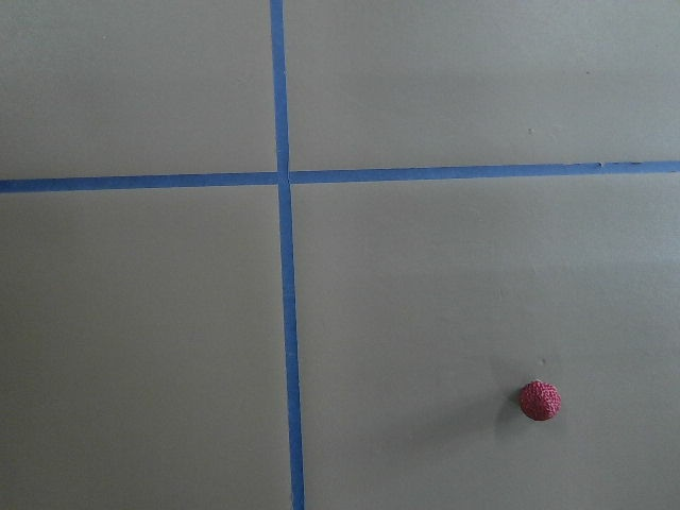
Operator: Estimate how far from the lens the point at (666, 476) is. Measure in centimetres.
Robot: 41.4 centimetres.
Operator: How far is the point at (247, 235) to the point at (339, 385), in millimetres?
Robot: 140 millimetres.
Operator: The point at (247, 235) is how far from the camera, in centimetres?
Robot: 38.9 centimetres.
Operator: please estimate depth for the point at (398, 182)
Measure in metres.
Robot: 0.400 metres.
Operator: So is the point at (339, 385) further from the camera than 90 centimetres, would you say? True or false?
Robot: False.
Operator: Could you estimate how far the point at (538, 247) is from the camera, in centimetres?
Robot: 40.9 centimetres.
